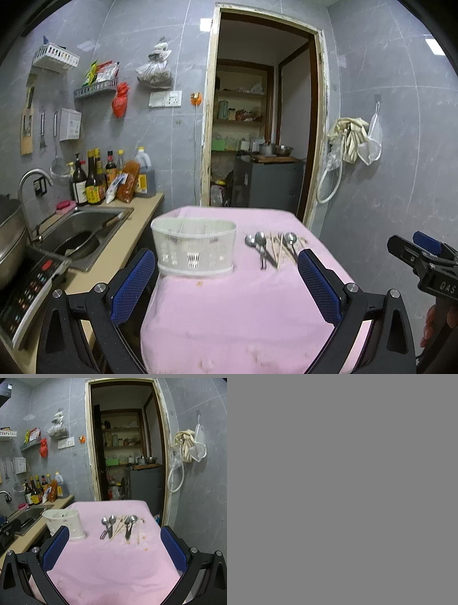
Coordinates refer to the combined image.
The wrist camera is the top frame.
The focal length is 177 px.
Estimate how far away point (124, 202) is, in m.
0.75
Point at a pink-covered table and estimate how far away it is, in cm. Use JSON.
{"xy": [243, 302], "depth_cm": 31.9}
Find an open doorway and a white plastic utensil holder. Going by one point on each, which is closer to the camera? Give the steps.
Open doorway: at (258, 129), depth ~ 218.0 cm
White plastic utensil holder: at (194, 246), depth ~ 34.7 cm
Compare the depths: 34.7 < 218.0
Closer: white plastic utensil holder
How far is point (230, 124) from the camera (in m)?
2.11
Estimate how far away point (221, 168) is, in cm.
223.6
